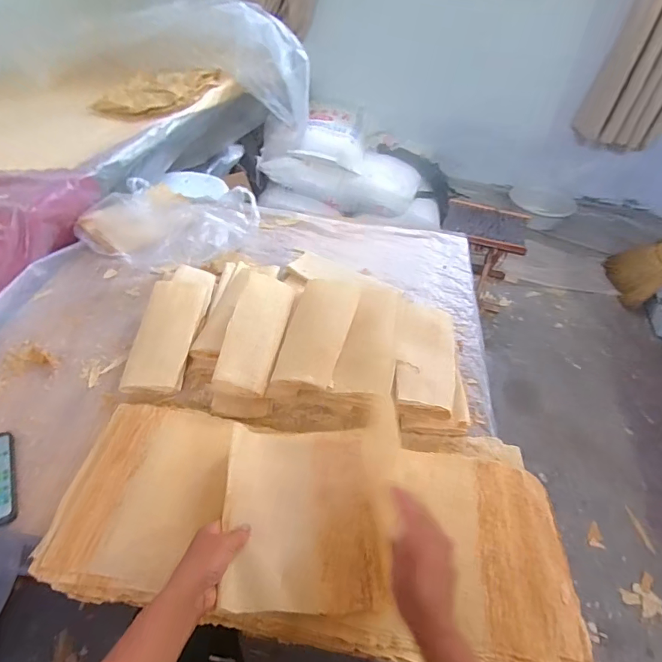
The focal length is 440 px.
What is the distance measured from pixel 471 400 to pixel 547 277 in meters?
1.497

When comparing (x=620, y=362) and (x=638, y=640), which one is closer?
(x=638, y=640)

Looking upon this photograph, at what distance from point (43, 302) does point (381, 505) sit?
86.7 centimetres

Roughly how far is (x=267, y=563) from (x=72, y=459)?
1.286 ft

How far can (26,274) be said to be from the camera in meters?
0.983

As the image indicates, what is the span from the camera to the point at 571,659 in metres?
0.526

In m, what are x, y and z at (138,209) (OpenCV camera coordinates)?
(-0.516, -0.324, 1.182)

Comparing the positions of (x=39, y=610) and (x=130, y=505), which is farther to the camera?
(x=39, y=610)

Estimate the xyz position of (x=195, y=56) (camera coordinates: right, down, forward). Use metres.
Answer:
(-0.534, -1.073, 1.764)

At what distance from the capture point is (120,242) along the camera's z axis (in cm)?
112.0

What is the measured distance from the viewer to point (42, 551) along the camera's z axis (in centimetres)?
57.8

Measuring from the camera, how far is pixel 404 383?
0.806m

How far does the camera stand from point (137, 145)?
1283mm

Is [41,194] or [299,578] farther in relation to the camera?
[41,194]

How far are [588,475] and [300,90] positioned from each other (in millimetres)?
1795

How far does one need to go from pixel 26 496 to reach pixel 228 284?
57.5 cm

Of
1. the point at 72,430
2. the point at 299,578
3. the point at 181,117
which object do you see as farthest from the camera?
the point at 181,117

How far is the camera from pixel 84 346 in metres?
0.904

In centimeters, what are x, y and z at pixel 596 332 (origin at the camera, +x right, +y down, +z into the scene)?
(110.3, 1.2, 187.5)

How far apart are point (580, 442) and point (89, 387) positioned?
1355mm

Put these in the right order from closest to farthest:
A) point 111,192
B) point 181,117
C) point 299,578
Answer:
1. point 299,578
2. point 111,192
3. point 181,117

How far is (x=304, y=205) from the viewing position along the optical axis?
210.0 cm

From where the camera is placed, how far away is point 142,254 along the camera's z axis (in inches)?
42.95
